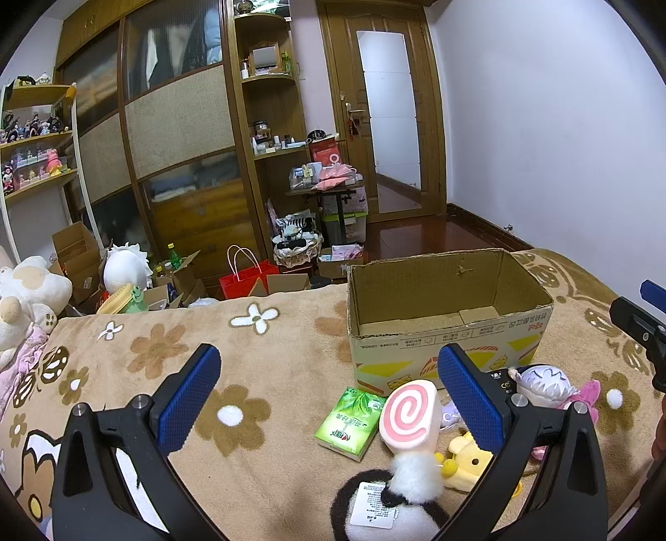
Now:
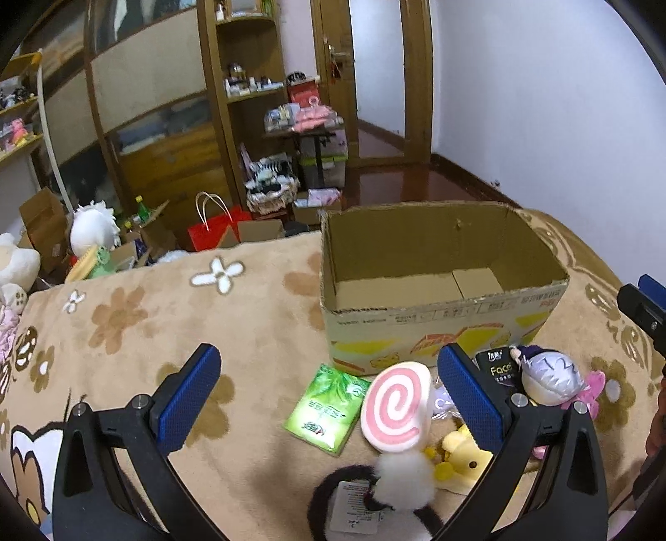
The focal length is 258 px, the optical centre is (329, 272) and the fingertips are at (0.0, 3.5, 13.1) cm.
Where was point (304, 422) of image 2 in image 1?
[332, 430]
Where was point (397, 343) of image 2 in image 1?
[408, 366]
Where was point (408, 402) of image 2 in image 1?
[417, 409]
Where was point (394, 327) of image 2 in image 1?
[405, 350]
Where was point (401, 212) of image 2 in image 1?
[413, 263]
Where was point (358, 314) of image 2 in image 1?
[376, 339]
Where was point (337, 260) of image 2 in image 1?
[360, 304]
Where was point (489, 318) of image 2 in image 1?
[483, 341]
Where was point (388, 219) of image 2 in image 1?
[401, 269]
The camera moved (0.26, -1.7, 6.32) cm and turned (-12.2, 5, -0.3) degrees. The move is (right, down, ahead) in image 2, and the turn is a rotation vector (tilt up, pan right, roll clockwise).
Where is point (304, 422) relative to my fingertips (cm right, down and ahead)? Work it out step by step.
Same point in image 1: (332, 430)
Lens distortion: too large to triangulate
Depth ≈ 18.9 cm
Right of the camera ≈ -2.1 cm
Down from the camera ≈ 12.7 cm
From the fingertips = (right, down, depth) - fingertips = (-2.1, 12.7, 18.9) - (0.0, 3.5, 13.1) = (-2.1, 9.2, 5.8) cm
Between the fingers? no
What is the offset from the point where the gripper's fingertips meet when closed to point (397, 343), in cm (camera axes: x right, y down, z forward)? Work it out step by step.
Same point in image 1: (408, 366)
Lens distortion: too large to triangulate
Depth ≈ 20.4 cm
Right of the camera ≈ 5.7 cm
Down from the camera ≈ 6.0 cm
From the fingertips = (right, down, depth) - fingertips = (5.7, 6.0, 20.4) - (0.0, 3.5, 13.1) = (5.7, 2.5, 7.3) cm
Between the fingers? no
